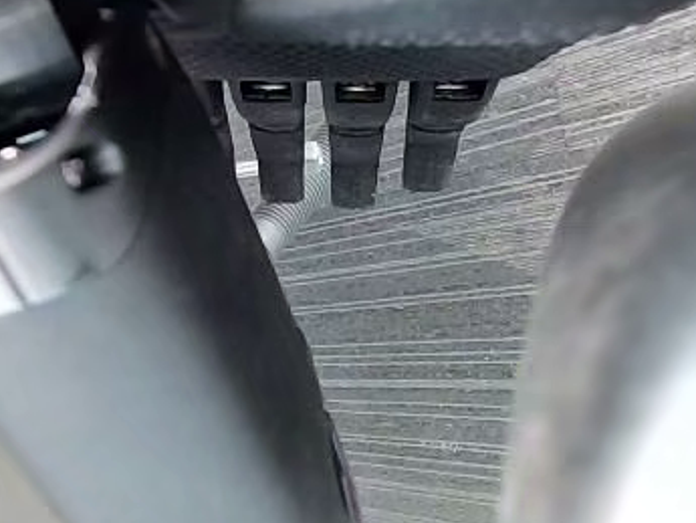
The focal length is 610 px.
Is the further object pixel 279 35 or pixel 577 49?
pixel 577 49

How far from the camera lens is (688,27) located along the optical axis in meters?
0.558

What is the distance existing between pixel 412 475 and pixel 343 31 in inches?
33.19

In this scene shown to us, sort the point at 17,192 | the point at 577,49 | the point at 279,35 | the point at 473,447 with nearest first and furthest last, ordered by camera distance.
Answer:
the point at 17,192 < the point at 279,35 < the point at 577,49 < the point at 473,447

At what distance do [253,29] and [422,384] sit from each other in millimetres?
763

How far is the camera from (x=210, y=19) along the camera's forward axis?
66 mm

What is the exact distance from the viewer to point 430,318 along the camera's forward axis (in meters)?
0.770

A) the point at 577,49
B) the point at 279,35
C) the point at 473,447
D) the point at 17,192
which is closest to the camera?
the point at 17,192

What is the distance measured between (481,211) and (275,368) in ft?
2.157

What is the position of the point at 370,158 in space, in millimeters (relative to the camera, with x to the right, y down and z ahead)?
(6, -28, 170)

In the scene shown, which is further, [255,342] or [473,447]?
[473,447]

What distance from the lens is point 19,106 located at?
5.3 centimetres

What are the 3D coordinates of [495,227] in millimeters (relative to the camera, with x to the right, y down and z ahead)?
(165, -38, 697)

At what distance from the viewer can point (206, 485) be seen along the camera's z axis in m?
0.065

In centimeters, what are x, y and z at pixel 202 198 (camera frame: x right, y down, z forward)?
(-1.4, -0.6, 5.8)

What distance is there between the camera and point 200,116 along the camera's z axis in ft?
0.202

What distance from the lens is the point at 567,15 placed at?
0.064 meters

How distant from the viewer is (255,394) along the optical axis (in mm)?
65

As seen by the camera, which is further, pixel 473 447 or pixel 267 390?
pixel 473 447

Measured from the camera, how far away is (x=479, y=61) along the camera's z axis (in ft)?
0.290

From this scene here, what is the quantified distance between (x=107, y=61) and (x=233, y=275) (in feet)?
0.076

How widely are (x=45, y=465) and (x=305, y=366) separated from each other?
0.031 metres

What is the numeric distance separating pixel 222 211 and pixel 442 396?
2.499 ft
